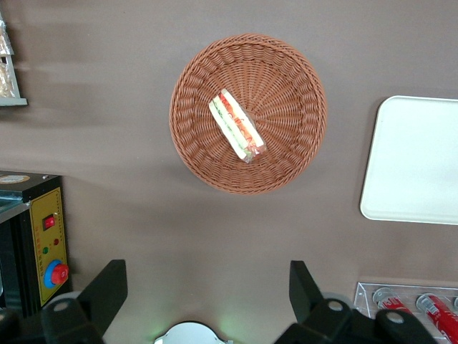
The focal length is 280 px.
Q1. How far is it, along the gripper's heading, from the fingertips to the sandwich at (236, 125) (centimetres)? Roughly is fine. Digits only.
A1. 34

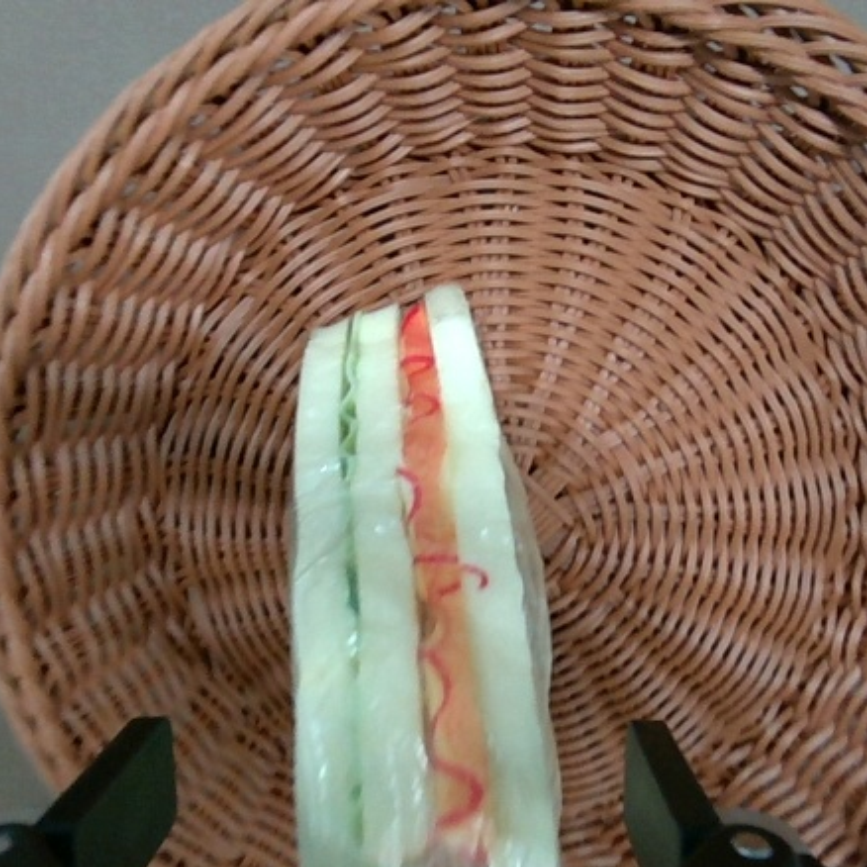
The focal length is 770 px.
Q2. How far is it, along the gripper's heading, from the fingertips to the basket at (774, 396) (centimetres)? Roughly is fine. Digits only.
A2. 7

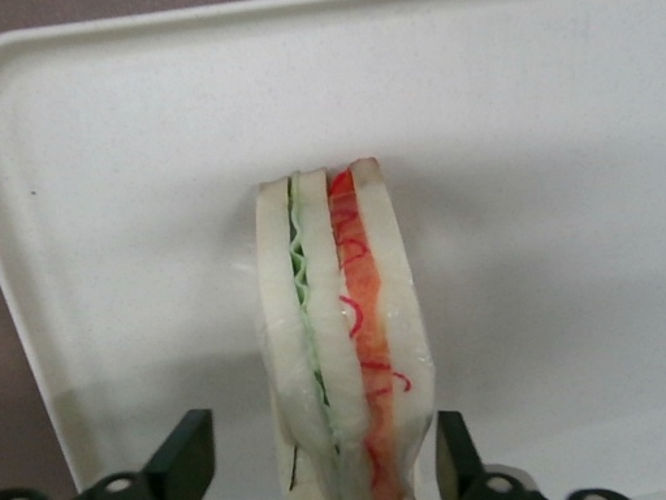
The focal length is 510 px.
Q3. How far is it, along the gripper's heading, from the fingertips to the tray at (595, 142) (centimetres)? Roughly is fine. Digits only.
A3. 6

